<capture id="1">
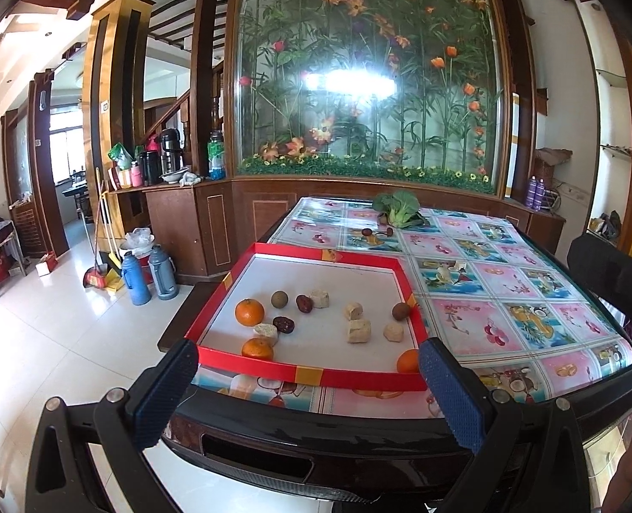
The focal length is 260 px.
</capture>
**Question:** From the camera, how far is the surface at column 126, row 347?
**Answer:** 1.14 m

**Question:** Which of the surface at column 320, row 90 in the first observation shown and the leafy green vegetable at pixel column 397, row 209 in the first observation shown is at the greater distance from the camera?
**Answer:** the surface at column 320, row 90 in the first observation shown

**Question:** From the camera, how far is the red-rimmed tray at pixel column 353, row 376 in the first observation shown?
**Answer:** 0.22 m

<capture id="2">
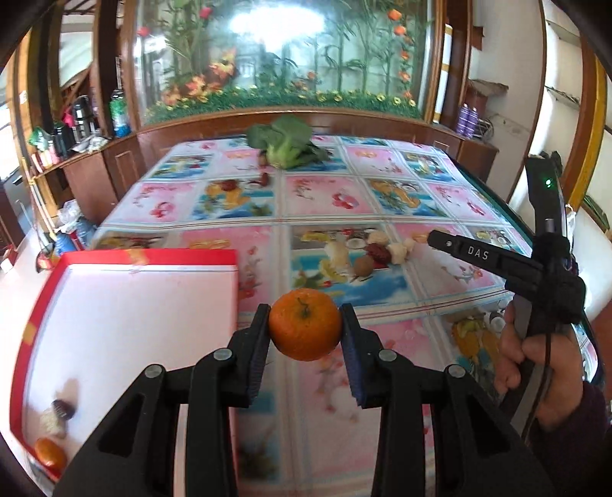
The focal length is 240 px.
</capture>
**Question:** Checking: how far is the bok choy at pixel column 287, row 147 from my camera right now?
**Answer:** 0.41 m

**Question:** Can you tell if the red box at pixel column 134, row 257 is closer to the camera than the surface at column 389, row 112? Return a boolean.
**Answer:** true

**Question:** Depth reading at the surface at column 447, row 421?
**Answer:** 0.05 m

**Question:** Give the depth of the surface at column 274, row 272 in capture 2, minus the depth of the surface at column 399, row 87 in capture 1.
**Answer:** -1.05 m

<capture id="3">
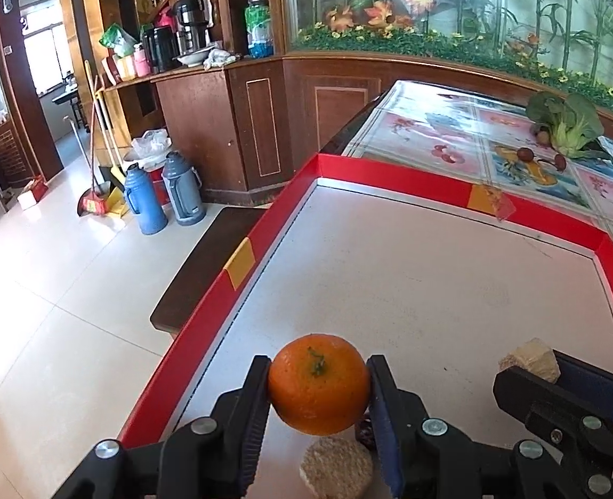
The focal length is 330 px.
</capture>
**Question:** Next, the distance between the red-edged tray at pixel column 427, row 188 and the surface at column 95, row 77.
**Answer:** 1.99 m

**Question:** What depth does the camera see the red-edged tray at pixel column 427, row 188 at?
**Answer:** 0.24 m

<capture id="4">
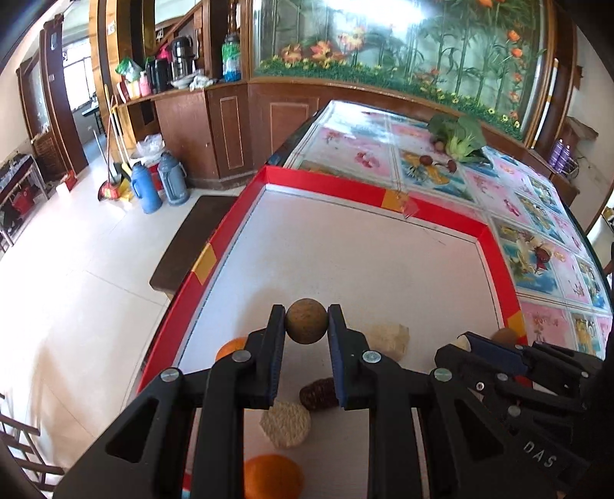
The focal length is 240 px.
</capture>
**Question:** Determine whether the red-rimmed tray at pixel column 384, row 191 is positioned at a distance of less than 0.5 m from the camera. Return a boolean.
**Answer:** true

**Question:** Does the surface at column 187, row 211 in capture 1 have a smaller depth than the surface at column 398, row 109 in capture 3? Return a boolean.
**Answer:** false

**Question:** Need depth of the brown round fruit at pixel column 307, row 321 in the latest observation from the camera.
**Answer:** 0.11 m

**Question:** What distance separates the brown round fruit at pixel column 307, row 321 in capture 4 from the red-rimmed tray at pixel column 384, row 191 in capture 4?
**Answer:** 0.16 m

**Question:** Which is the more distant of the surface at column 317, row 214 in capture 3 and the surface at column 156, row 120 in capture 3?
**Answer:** the surface at column 156, row 120 in capture 3

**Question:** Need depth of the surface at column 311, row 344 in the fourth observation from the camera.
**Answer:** 0.14 m

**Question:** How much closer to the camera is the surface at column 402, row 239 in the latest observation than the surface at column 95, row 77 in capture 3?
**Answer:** 1.18 m

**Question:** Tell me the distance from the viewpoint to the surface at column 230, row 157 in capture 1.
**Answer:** 1.50 m

